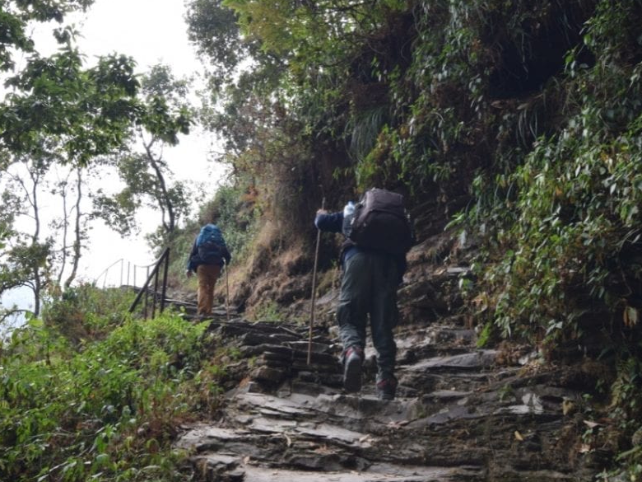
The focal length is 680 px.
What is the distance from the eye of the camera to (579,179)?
6.12 meters

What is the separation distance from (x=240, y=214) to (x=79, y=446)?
40.2ft

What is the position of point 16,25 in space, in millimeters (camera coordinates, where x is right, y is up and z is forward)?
(-4448, 3146, 9758)

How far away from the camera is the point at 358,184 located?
1062cm

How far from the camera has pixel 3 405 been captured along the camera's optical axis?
6446 millimetres

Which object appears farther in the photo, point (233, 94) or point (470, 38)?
point (233, 94)

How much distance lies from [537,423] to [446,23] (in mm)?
5913

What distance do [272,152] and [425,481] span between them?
8.74 meters

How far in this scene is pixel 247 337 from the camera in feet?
27.2

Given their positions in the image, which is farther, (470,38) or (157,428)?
(470,38)

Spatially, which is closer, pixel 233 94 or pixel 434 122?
pixel 434 122

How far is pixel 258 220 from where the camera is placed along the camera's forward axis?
52.1 feet

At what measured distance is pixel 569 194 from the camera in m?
6.24

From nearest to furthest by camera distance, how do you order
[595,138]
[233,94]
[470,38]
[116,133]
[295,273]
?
1. [595,138]
2. [470,38]
3. [116,133]
4. [295,273]
5. [233,94]

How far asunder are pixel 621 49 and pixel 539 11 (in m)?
1.88

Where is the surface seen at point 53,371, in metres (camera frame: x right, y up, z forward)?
(-2.88, -1.40, 7.23)

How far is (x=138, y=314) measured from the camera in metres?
13.5

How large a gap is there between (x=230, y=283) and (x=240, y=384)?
7.88 meters

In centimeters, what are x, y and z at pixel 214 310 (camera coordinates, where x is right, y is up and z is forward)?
(-207, -134, 1316)

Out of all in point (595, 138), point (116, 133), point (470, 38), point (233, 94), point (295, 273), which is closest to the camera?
point (595, 138)

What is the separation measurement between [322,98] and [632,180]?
24.1 ft

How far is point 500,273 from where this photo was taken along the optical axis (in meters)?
6.91

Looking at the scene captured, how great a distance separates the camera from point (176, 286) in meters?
20.9
